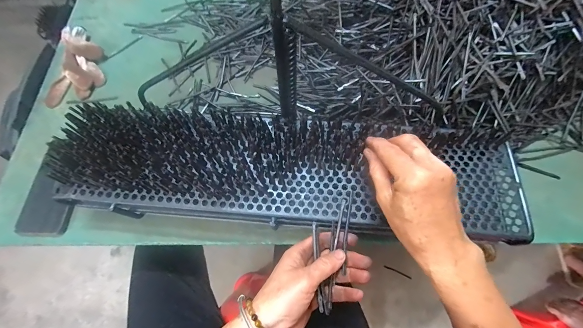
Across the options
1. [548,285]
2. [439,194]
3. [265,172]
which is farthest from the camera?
[548,285]

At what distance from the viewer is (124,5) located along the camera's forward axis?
0.58 meters

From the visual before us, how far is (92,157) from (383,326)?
94.3cm

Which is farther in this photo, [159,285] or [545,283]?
[545,283]

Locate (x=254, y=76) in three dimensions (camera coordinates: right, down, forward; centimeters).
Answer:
(-7.3, -17.4, 49.5)

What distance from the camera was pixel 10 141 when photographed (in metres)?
0.47

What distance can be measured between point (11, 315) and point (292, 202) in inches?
51.55

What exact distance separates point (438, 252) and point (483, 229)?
0.13 m

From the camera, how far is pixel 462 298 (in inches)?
8.01

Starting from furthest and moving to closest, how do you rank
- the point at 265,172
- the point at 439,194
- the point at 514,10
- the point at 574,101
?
the point at 574,101 > the point at 514,10 > the point at 265,172 > the point at 439,194

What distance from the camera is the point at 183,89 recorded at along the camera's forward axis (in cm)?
48.9

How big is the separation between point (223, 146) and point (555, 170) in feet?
1.73

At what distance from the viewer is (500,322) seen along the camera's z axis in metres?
0.20

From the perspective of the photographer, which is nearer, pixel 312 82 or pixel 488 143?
pixel 488 143

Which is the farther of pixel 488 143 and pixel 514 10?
pixel 514 10

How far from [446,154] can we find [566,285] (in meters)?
0.98

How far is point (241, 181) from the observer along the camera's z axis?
1.067 ft

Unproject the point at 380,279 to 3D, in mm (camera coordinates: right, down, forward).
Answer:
(304, 398, 857)

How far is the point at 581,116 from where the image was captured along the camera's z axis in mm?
429

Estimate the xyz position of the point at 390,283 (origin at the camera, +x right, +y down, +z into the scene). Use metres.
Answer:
(0.341, 0.411, 0.859)

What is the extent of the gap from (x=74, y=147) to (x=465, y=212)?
19.30 inches

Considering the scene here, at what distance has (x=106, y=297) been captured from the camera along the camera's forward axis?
2.980 ft

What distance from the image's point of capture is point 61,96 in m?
0.49
